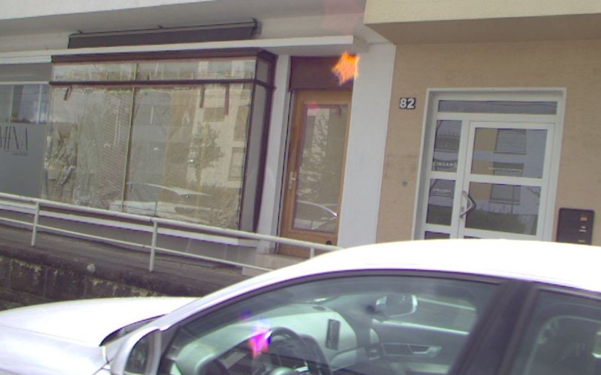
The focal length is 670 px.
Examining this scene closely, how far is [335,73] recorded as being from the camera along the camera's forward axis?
916 cm

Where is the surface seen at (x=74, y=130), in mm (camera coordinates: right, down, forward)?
(-3763, -912, 11008)

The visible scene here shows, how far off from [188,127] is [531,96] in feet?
15.5

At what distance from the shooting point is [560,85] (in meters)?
7.67

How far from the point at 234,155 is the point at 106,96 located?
8.89 ft

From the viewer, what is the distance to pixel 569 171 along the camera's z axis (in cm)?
754

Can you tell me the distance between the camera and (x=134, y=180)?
10203mm

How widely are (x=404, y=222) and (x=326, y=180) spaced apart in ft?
4.67

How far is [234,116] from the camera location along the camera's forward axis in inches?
369

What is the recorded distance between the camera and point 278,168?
9488 mm

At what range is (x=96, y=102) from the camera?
10.8m

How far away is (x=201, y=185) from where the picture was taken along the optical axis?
9574mm

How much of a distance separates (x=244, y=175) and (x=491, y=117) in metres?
3.33

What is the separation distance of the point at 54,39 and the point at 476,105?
7638 millimetres

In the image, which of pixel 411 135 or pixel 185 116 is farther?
pixel 185 116

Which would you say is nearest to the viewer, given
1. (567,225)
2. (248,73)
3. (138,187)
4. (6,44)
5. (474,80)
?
(567,225)

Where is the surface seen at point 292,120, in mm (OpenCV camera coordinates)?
(-118, -920, 9623)

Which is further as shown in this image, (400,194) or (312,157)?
(312,157)

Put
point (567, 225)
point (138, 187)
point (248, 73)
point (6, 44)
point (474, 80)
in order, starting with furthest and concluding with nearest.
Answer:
point (6, 44) > point (138, 187) > point (248, 73) > point (474, 80) > point (567, 225)

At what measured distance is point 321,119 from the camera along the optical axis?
9.48m

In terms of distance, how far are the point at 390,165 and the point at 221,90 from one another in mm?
2683

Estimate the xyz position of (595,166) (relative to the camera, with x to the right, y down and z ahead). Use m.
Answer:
(3.22, -0.21, 7.44)

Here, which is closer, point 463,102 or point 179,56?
point 463,102
